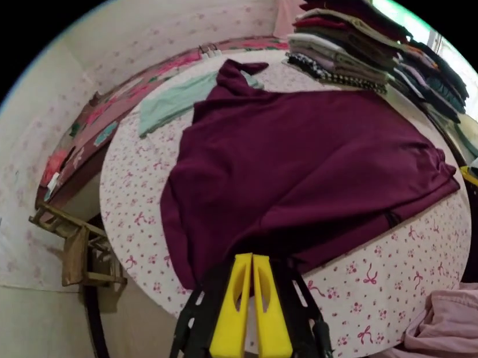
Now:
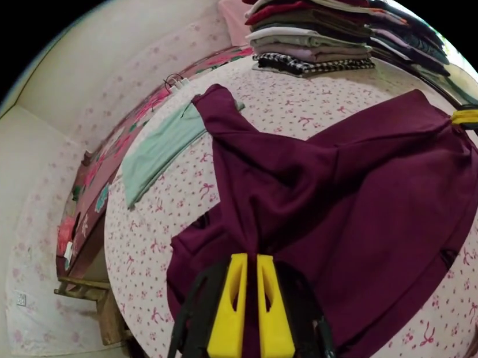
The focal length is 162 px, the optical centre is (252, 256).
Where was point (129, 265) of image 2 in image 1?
[126, 179]
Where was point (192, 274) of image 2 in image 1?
[189, 179]
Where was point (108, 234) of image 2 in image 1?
[110, 157]
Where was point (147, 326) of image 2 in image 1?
[127, 228]
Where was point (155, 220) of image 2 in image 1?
[164, 147]
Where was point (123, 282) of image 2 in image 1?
[115, 193]
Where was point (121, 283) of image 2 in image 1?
[113, 194]
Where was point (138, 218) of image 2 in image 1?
[147, 145]
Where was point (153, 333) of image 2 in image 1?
[131, 234]
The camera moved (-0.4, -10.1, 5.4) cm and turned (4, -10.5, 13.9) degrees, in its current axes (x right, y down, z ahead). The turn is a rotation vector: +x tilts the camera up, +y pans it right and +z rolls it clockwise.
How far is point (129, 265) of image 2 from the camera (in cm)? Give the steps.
Match in image 1: (126, 179)
Lens distortion: too large to triangulate
Estimated depth ≈ 27.2 cm
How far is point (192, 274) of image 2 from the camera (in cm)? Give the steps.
Match in image 1: (189, 179)
Lens distortion: too large to triangulate
Estimated depth ≈ 18.7 cm
